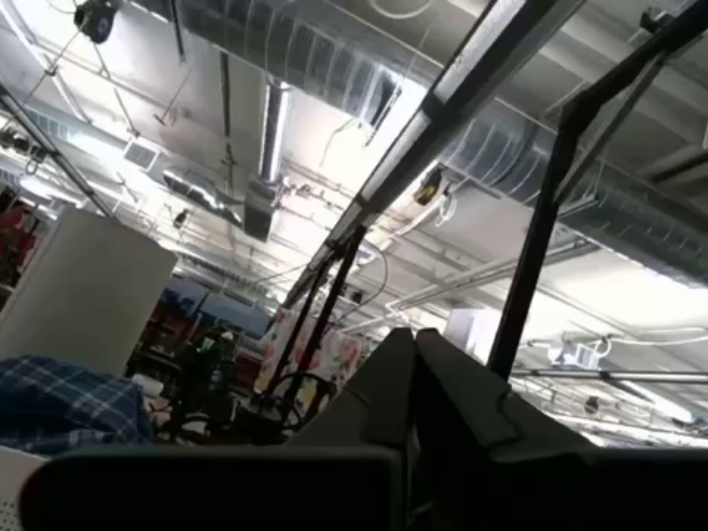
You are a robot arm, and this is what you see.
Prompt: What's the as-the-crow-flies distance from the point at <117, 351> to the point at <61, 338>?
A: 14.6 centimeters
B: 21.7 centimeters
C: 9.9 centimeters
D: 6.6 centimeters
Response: D

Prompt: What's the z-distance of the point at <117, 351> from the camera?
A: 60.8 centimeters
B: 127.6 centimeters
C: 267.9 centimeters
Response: A

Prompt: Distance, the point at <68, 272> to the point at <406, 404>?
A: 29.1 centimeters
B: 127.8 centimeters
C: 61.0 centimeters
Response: C

